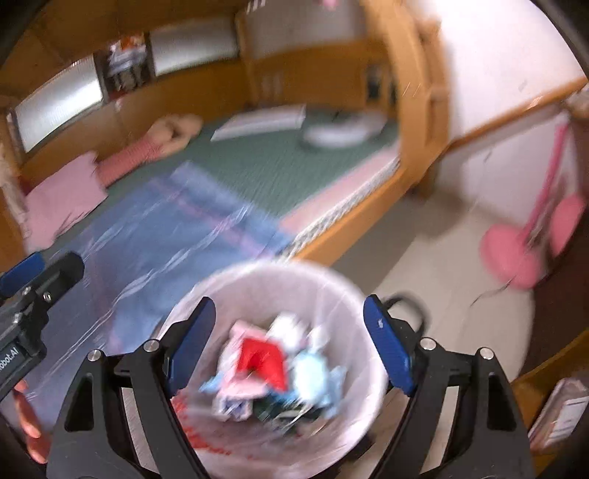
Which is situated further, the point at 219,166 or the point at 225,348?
the point at 219,166

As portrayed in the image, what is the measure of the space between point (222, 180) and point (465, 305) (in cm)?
93.8

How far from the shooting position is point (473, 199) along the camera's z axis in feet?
3.003

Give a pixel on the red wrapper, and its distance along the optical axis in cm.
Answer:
[263,363], 24.5 cm

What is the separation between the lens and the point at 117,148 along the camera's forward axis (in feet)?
3.658

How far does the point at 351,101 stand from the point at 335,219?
949 millimetres

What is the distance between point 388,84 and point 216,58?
133.6cm

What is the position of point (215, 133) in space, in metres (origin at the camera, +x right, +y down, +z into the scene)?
(-0.444, -0.617, 1.176)

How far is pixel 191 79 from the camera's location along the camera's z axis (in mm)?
1247

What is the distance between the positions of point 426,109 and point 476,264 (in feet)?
2.199

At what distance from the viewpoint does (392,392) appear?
460mm

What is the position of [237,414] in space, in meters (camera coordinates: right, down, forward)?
(-0.075, 0.242, 0.238)

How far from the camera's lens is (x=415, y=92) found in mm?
456

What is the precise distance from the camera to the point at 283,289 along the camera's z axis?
323mm

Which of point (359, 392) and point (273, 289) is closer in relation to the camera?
point (359, 392)

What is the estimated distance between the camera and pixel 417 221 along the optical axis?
3.147 feet

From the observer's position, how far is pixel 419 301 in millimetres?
663

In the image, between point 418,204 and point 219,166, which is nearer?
point 219,166

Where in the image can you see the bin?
(342, 294)
